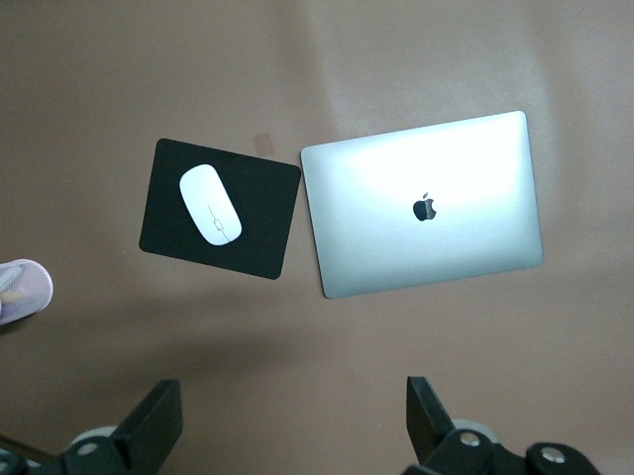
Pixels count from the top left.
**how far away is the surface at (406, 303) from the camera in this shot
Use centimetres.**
About 54.0 centimetres

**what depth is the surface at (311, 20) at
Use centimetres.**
About 51.0 centimetres

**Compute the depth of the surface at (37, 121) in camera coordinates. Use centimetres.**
About 53.8 centimetres

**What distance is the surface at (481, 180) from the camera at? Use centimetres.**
About 51.6 centimetres

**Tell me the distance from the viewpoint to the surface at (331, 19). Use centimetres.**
About 50.9 centimetres

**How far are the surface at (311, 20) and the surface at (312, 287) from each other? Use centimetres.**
About 36.3 centimetres

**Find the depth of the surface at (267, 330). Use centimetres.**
About 55.2 centimetres

